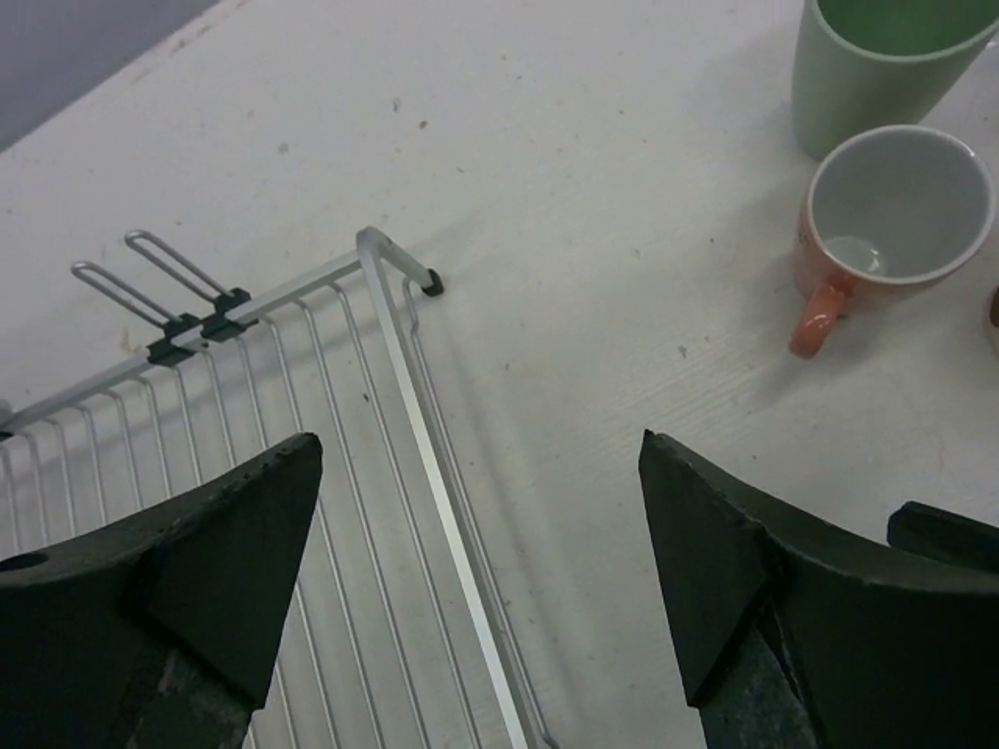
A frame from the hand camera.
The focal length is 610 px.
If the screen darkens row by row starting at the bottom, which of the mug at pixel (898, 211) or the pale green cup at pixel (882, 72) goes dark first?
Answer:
the mug
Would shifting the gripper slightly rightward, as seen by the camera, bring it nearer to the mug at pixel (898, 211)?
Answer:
yes
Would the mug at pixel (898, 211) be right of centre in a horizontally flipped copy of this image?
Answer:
no
